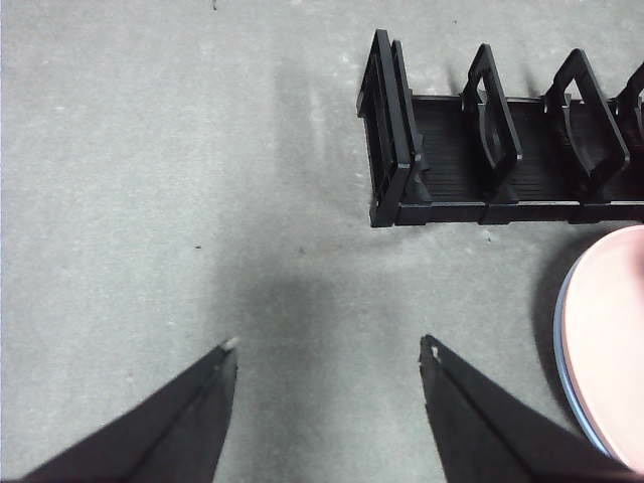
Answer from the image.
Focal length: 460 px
What is the depth value of point (286, 342)?
Options: 30.3 cm | 16.1 cm | 8.6 cm | 4.6 cm
30.3 cm

Let me know the depth of point (565, 242).
Options: 36.3 cm | 25.8 cm
36.3 cm

what is distance of point (35, 308) to the camera
Options: 62.0 cm | 29.5 cm
29.5 cm

Point (520, 46) or the rack at (483, 152), which one's closer?
Options: the rack at (483, 152) | point (520, 46)
the rack at (483, 152)

What distance is point (43, 460) from the camera at?
Options: 15.8 cm | 25.9 cm
25.9 cm

Can you tell how far point (576, 72) is from the camera?
Options: 16.5 cm | 35.1 cm
35.1 cm

Report the depth value at point (290, 353).
Options: 92.0 cm | 52.6 cm | 17.2 cm | 30.1 cm
30.1 cm

Q: distance between the rack at (483, 152) and point (35, 308)?
Options: 33.7 cm | 63.0 cm
33.7 cm

